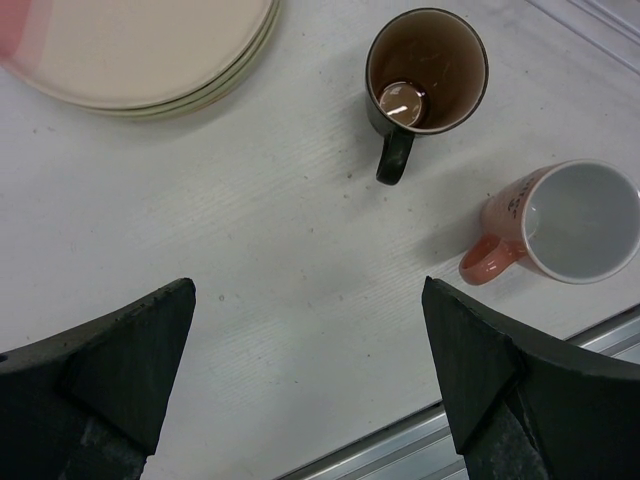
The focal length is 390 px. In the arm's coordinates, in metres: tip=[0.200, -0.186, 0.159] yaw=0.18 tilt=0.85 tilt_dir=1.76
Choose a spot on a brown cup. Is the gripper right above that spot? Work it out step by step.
Brown cup: pixel (427, 64)
Where the gripper would land: (314, 277)
Offset right in the image ≈ 0.075 m
Offset up in the image ≈ 0.144 m
Image right, in the arm's axes = (cos(yaw), sin(yaw)) = (cos(0.18), sin(0.18)) = (0.984, 0.179)
Image up, in the arm's axes = (-sin(yaw), cos(yaw)) = (-0.179, 0.984)
Move = offset right × image right + offset up × image up = 0.075 × (0.984, 0.179) + 0.144 × (-0.179, 0.984) = (0.048, 0.155) m
Goal = tip + move = (0.200, -0.186) + (0.048, 0.155) = (0.248, -0.031) m
Distance to move = √(0.048² + 0.155²) = 0.162 m
Lined up (within 0.02 m)? 0.162 ≥ 0.02, so no
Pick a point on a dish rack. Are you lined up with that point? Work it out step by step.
Dish rack: pixel (607, 24)
Where the gripper would land: (314, 277)
Offset right in the image ≈ 0.219 m
Offset up in the image ≈ 0.192 m
Image right, in the arm's axes = (cos(yaw), sin(yaw)) = (cos(0.18), sin(0.18)) = (0.984, 0.179)
Image up, in the arm's axes = (-sin(yaw), cos(yaw)) = (-0.179, 0.984)
Move = offset right × image right + offset up × image up = 0.219 × (0.984, 0.179) + 0.192 × (-0.179, 0.984) = (0.181, 0.228) m
Goal = tip + move = (0.200, -0.186) + (0.181, 0.228) = (0.381, 0.042) m
Distance to move = √(0.181² + 0.228²) = 0.291 m
Lined up (within 0.02 m)? 0.291 ≥ 0.02, so no
